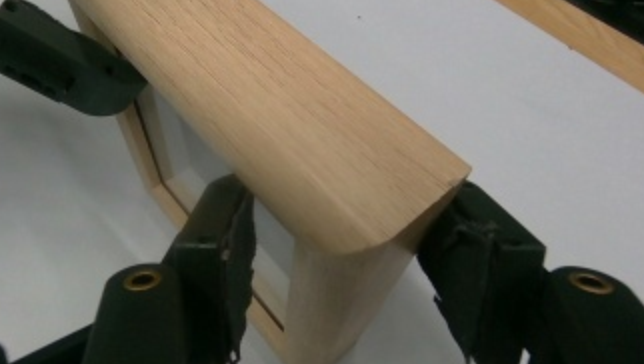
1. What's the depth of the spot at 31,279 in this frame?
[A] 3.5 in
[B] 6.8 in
B
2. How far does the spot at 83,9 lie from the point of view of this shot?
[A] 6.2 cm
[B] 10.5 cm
B
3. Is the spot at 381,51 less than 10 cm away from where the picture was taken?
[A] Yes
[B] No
B
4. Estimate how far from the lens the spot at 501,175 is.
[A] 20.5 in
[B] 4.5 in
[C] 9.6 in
C
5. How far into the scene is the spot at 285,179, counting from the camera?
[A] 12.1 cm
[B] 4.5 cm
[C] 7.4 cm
C
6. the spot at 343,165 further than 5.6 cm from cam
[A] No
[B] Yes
B
